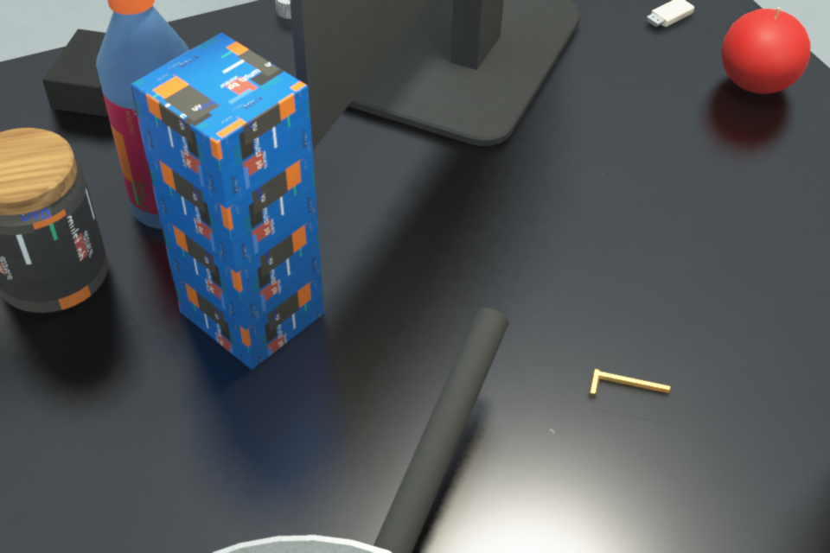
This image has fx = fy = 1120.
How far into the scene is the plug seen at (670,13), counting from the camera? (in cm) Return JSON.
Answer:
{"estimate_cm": 102.8}
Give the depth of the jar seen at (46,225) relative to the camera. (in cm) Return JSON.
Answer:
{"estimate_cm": 72.4}
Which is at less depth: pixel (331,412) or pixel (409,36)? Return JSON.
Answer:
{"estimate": "pixel (331,412)"}
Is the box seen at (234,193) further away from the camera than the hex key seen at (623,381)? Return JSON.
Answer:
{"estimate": false}
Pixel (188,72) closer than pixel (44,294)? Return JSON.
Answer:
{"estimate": true}
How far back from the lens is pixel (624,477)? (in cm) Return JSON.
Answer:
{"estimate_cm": 70.4}
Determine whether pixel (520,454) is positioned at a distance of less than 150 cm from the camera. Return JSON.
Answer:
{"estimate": true}
